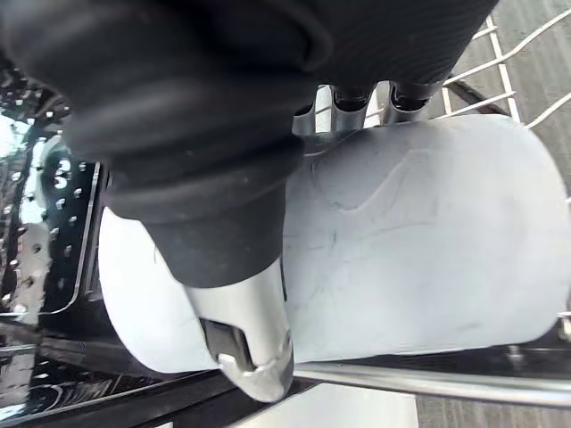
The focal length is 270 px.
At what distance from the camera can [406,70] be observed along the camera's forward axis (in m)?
0.07

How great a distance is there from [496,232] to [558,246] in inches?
0.70

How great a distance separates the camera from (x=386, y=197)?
8.1cm

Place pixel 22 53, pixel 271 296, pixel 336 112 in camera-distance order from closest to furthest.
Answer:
1. pixel 22 53
2. pixel 271 296
3. pixel 336 112

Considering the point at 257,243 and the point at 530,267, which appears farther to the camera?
the point at 530,267

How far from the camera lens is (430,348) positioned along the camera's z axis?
89 mm

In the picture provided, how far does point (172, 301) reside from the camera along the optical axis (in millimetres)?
79

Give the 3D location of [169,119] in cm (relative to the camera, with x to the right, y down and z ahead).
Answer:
(-1.4, -1.4, 3.5)

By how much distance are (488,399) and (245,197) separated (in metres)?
0.13

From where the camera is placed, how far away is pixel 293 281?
0.08 m

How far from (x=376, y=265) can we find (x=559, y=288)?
0.179 ft

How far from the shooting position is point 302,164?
3.01 inches

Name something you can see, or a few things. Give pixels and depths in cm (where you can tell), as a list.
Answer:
- rack wire (428, 382)
- cup (428, 250): 8.2 cm

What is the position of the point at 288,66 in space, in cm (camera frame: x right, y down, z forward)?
(0.2, -2.6, 4.4)

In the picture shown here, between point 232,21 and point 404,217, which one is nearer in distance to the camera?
point 232,21

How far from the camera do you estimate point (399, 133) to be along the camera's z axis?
0.09 metres

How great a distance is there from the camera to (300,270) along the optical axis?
7.6 cm

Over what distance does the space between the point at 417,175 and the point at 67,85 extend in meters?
0.08
